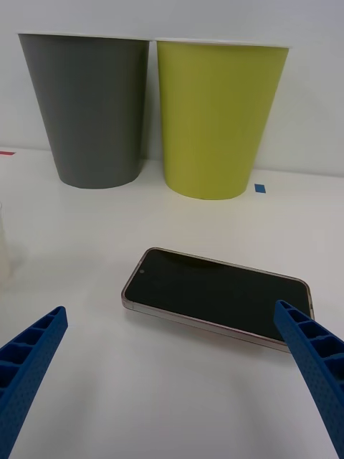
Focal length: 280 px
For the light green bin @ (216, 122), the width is 16.7 cm.
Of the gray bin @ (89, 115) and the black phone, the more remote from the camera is the gray bin.
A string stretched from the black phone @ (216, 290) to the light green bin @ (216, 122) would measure 26.1 cm.
